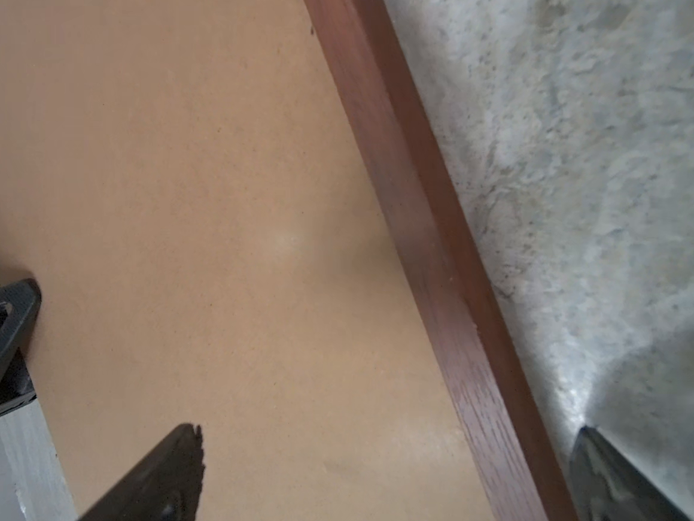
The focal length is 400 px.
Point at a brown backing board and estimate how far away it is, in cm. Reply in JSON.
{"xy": [514, 470], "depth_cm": 10.4}
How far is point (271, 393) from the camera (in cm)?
16.3
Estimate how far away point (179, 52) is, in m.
0.16
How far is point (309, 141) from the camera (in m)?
0.13
